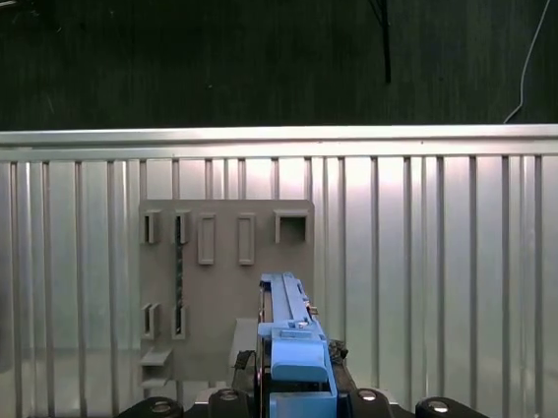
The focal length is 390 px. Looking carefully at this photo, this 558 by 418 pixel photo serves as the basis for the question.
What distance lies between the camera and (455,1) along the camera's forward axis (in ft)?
4.270

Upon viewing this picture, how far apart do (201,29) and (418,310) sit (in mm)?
1159

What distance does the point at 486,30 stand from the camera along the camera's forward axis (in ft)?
4.291

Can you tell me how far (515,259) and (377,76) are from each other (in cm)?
96.0

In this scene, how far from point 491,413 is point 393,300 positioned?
184mm

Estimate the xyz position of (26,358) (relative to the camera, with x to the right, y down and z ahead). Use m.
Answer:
(-0.309, 0.183, 0.463)

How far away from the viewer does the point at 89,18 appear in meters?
1.263

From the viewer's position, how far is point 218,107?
1280 millimetres

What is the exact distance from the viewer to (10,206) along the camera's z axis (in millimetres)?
457

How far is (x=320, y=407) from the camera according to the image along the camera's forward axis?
4.59 inches

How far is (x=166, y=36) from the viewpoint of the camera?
1272mm

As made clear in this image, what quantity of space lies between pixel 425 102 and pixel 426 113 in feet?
0.119

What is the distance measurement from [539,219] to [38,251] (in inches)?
23.96

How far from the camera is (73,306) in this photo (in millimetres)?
463

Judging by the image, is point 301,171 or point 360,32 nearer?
point 301,171

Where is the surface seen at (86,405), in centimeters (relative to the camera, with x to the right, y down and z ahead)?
(-23.6, 24.1, 46.7)

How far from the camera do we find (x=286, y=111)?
1.287 metres

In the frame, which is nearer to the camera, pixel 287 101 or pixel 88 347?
pixel 88 347

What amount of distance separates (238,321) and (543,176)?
40.6cm

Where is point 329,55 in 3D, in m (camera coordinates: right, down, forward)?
(0.166, -0.509, 1.288)

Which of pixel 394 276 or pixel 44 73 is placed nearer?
pixel 394 276
